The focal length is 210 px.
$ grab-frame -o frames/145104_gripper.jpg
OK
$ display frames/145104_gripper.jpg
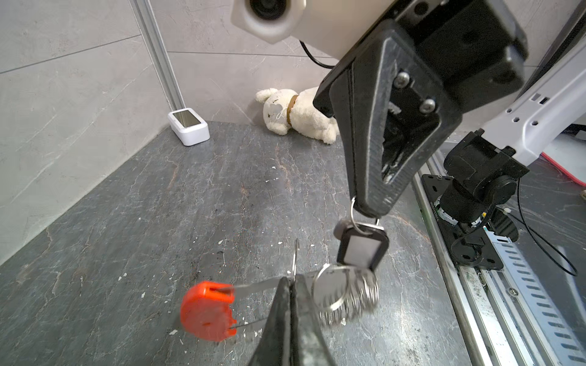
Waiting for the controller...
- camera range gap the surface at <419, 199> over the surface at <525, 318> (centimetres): 16
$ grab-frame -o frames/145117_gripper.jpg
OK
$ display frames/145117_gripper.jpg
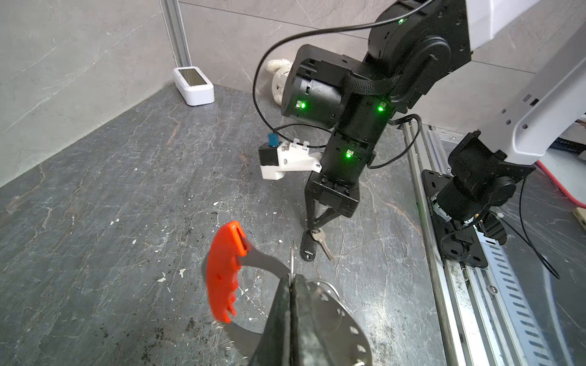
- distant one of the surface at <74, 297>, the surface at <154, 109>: surface at <154, 109>
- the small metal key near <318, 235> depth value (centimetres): 34
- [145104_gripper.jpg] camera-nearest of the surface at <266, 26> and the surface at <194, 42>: surface at <266, 26>
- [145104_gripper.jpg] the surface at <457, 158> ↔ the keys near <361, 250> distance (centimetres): 33
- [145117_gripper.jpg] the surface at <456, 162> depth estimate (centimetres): 34
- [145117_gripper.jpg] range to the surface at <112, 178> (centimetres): 37
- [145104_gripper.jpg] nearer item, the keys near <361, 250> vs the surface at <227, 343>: keys near <361, 250>
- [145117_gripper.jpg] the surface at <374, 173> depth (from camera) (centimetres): 46
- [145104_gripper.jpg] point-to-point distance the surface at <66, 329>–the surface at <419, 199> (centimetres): 60
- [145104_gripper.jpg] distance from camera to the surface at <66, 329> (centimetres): 27
